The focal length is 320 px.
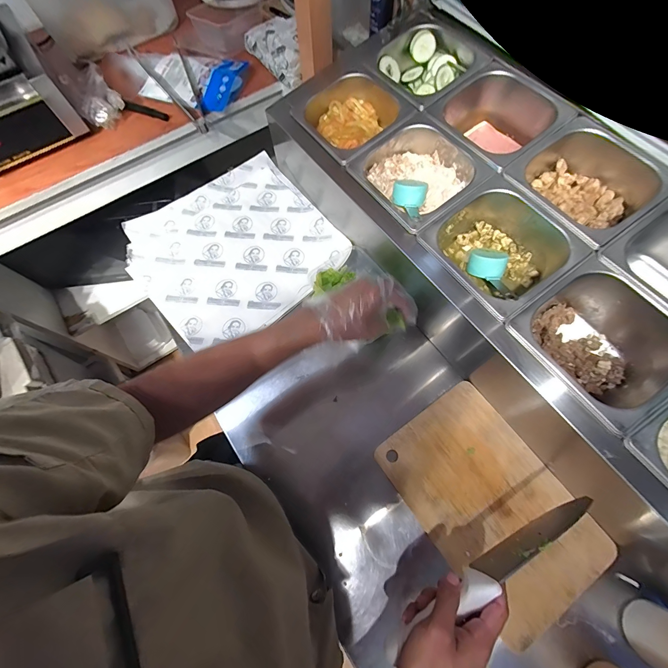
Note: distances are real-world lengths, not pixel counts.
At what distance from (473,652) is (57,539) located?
350 mm

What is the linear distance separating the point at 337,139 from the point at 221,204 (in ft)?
0.929

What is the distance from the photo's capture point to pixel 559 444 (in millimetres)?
486

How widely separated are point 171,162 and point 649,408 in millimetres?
983

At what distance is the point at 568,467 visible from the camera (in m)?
0.471

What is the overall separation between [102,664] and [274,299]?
0.506 metres

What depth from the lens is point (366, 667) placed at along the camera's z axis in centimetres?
40.1

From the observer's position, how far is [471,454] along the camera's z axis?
48.1 cm

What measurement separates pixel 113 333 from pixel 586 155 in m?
1.527

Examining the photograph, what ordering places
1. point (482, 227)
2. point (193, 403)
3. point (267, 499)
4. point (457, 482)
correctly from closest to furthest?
point (193, 403) < point (267, 499) < point (457, 482) < point (482, 227)

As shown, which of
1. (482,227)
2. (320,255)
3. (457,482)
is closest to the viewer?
(457,482)

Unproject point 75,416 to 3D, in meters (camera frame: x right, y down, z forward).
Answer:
(-0.192, 0.062, 0.235)

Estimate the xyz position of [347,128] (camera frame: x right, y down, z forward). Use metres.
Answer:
(0.026, -0.381, 0.582)

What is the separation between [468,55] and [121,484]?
31.98 inches

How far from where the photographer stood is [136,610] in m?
0.172

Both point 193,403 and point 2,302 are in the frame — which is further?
point 2,302

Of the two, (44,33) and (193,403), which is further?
(44,33)

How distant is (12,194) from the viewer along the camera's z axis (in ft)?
2.086

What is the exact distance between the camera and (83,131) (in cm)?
67.3

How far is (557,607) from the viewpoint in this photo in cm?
40.9

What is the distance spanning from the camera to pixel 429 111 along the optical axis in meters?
0.536

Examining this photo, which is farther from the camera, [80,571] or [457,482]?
[457,482]

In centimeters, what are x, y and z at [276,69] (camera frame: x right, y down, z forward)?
(-13.0, -59.7, 71.2)
